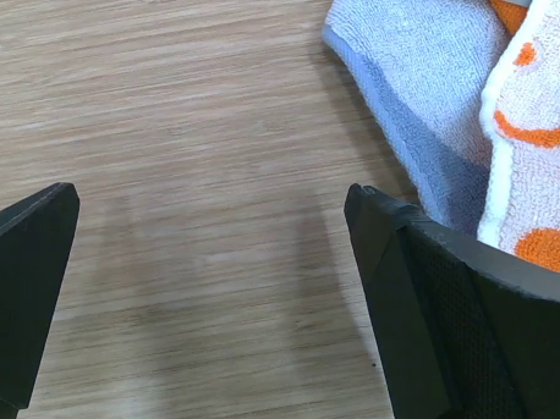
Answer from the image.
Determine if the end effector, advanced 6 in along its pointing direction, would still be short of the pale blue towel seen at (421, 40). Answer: no
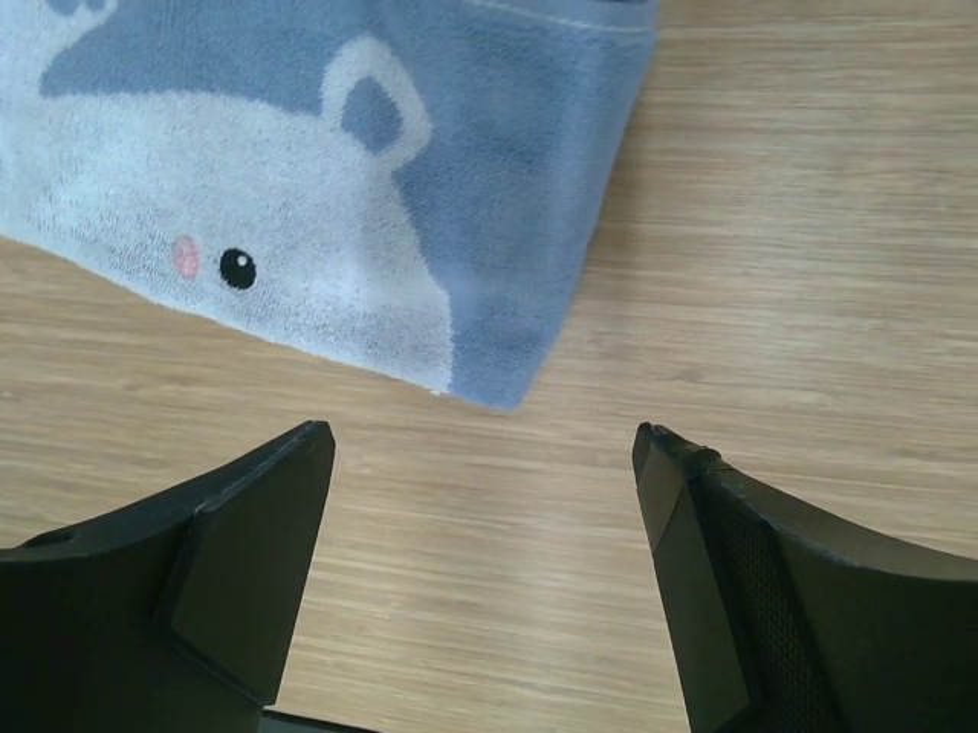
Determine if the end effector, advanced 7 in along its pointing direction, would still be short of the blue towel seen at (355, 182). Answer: no
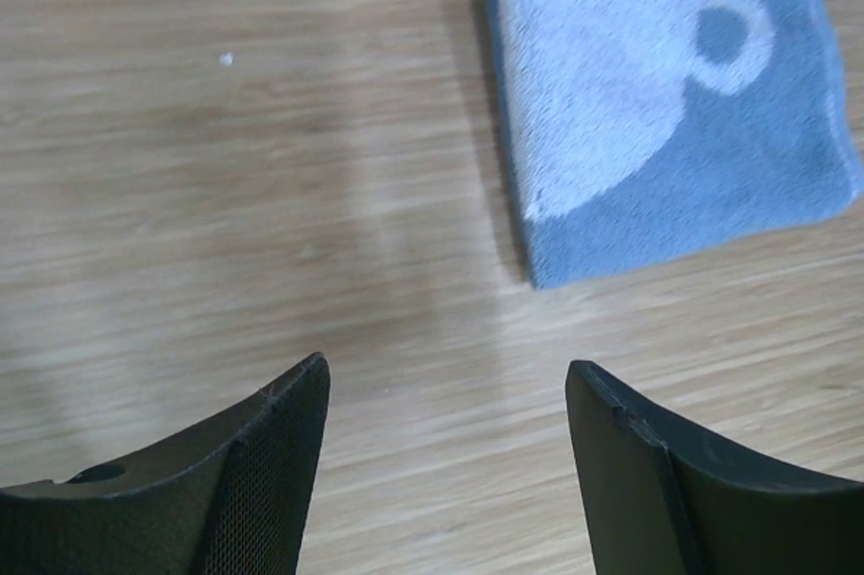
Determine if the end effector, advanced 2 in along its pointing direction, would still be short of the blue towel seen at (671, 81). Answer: yes
